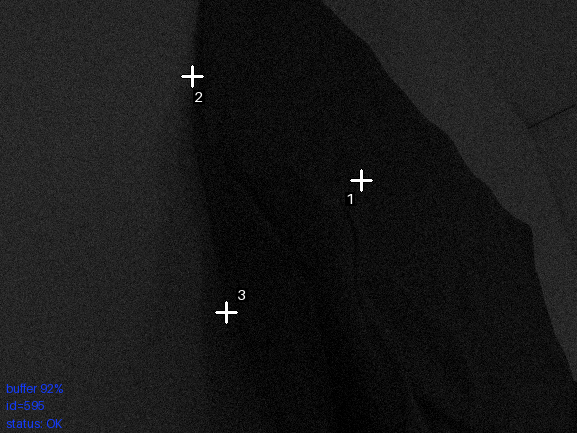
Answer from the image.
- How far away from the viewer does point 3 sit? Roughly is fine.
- 23 cm
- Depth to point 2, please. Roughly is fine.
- 28 cm
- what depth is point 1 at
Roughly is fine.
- 39 cm
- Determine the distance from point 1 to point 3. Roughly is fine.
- 19 cm
